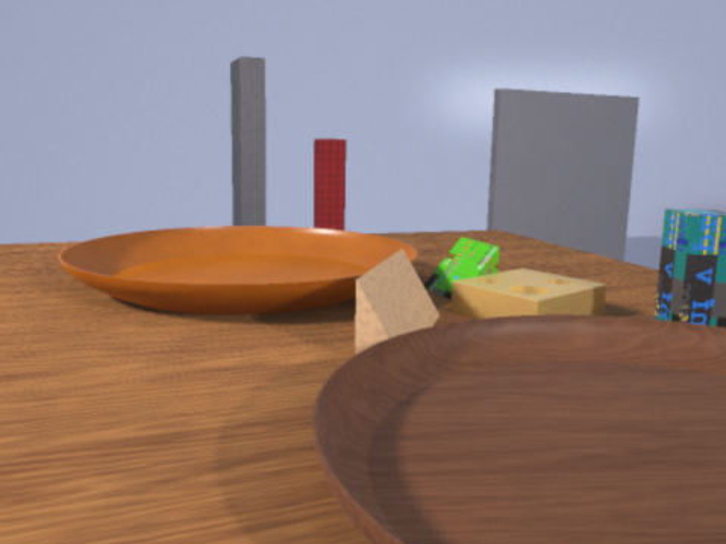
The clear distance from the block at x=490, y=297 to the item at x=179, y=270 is 3.8 centimetres.
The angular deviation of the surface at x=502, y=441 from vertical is 90°.
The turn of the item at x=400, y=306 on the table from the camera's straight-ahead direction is 16°.
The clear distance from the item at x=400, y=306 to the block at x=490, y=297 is 1.2 centimetres.
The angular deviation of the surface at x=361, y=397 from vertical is 52°.
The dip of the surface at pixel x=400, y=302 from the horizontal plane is 59°.
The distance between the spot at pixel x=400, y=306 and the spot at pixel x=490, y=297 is 7.4 centimetres.
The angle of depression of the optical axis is 11°.
